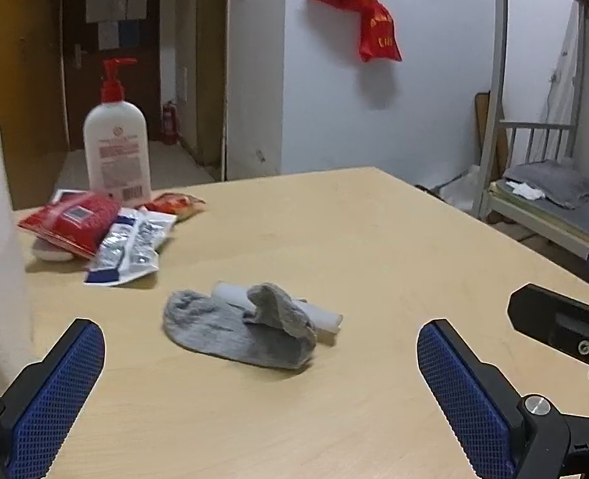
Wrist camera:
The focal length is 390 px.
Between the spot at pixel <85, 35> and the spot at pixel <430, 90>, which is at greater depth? the spot at pixel <85, 35>
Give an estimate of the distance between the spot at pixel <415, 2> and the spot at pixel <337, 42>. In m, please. 0.6m
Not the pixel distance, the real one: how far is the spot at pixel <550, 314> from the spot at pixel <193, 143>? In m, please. 3.4m
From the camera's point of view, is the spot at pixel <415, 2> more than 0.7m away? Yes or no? yes
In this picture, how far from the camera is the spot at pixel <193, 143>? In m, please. 3.2m
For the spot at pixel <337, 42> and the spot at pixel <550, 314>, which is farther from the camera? the spot at pixel <337, 42>
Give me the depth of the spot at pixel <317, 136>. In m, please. 1.8m
